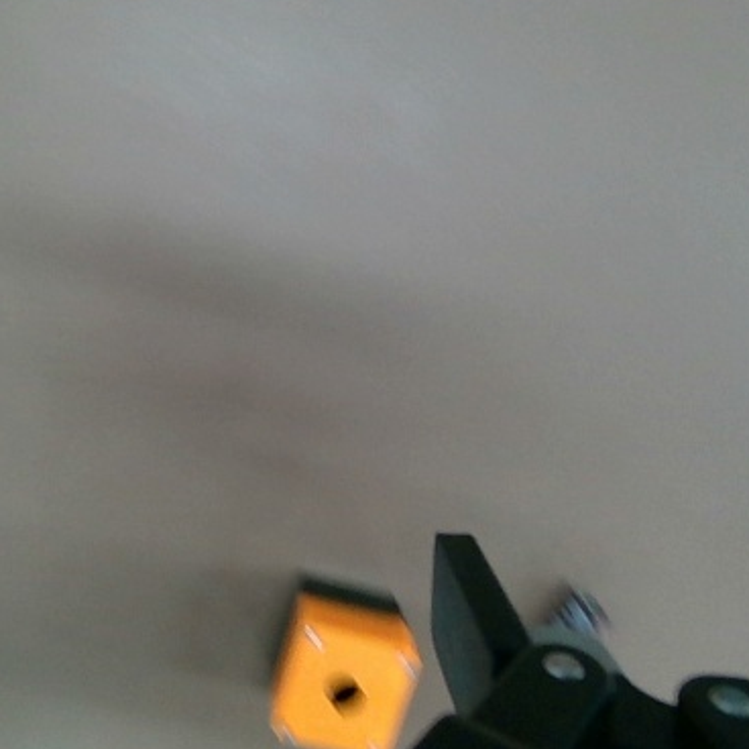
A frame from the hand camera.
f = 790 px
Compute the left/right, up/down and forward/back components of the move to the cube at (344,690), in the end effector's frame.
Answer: Right by 2.6 in, down by 9.6 in, forward by 11.9 in
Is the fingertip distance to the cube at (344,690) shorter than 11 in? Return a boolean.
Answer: False
